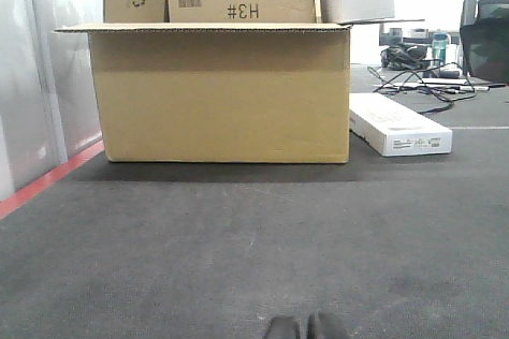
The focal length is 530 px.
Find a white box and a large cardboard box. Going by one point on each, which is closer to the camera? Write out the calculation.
White box: at (345, 2), depth ≈ 81.9 cm
Large cardboard box: at (190, 91), depth ≈ 92.6 cm
Comparison: 81.9 < 92.6
Closer: white box
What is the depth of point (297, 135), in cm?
95.9
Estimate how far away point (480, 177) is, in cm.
89.5
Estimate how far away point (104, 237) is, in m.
0.65
